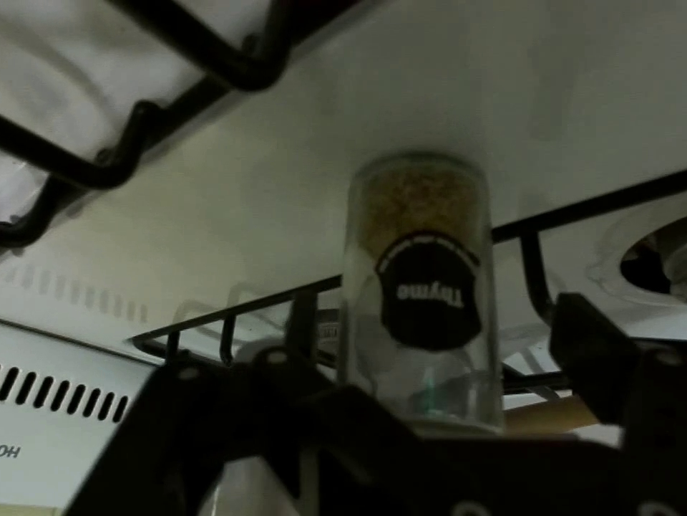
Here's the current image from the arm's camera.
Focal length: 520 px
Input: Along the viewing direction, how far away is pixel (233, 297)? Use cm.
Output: roughly 25.3 cm
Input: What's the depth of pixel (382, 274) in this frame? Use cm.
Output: roughly 13.6 cm
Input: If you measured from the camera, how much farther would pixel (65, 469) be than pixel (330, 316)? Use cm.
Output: roughly 9.1 cm
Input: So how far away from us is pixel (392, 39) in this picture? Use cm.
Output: roughly 11.2 cm
